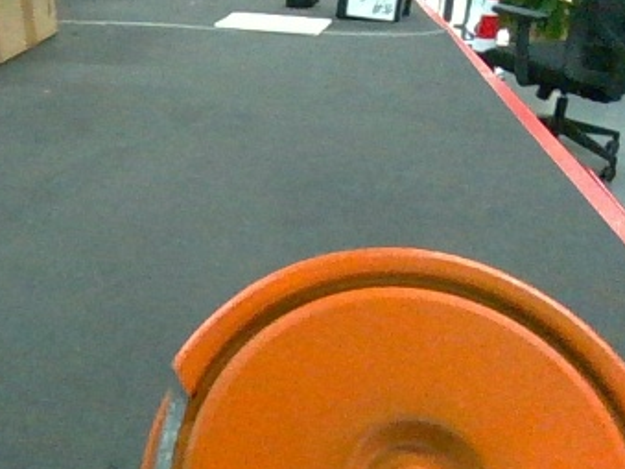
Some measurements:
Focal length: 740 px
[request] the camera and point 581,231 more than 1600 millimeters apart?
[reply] no
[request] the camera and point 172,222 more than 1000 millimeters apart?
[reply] no
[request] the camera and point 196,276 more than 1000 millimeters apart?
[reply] no
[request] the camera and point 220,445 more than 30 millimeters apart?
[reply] yes
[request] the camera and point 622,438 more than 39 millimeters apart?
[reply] yes
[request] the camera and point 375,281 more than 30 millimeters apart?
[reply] yes
